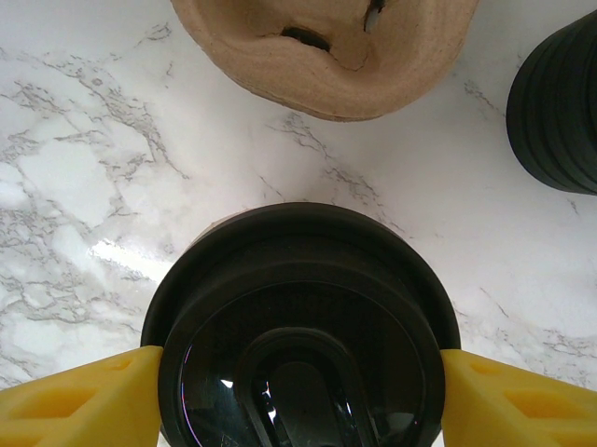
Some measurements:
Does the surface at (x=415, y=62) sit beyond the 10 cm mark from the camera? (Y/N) Y
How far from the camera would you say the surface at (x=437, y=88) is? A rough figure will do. approx. 19 cm
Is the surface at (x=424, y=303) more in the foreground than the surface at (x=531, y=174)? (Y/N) Y
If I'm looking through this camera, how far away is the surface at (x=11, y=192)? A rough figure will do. approx. 22 cm
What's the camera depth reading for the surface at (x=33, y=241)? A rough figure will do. approx. 22 cm
